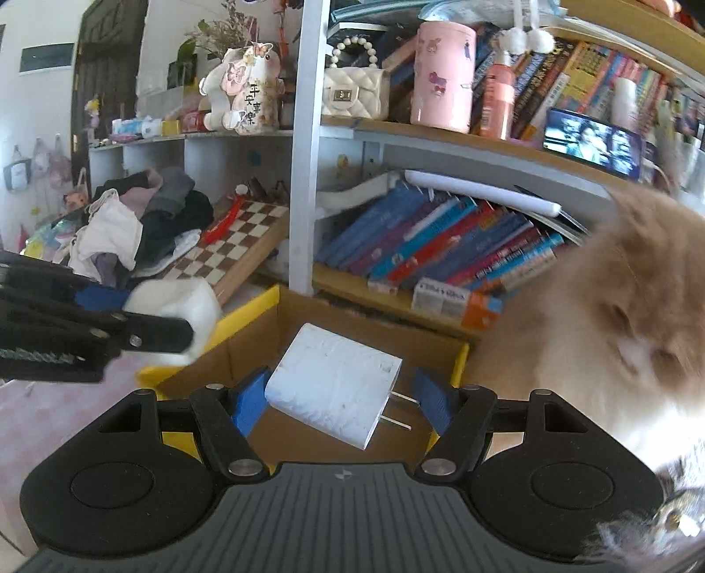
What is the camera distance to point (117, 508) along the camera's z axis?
0.037 m

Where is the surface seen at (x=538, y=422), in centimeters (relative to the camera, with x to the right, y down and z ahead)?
(4.8, 3.2, 6.6)

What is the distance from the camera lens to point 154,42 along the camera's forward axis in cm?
91.6

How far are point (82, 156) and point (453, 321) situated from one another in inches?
94.44

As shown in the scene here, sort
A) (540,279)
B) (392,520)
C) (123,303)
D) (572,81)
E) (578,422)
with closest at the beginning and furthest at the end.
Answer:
(392,520)
(578,422)
(123,303)
(540,279)
(572,81)

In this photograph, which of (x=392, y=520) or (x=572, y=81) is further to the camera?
(x=572, y=81)

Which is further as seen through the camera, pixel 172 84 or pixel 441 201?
pixel 172 84

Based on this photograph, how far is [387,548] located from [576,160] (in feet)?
1.545

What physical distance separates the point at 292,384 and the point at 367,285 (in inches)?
18.57

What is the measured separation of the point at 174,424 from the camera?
79 millimetres

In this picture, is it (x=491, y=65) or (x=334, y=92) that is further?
(x=334, y=92)

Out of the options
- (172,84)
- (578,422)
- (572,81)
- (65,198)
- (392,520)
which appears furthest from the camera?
(65,198)

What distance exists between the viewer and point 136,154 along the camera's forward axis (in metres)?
0.882

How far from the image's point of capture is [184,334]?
0.143 m

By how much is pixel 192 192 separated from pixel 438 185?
55.4 cm

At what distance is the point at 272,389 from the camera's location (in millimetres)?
124

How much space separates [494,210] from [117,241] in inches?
24.95

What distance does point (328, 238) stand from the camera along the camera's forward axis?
63.0 cm

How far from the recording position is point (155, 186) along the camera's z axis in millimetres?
611

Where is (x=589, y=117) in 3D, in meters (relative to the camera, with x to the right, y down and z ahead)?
(0.337, -0.241, 0.303)

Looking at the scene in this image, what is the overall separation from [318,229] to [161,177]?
40.2 cm

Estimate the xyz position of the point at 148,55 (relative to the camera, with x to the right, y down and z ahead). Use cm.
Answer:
(-84.0, -103.5, 95.8)

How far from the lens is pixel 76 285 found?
0.144 m
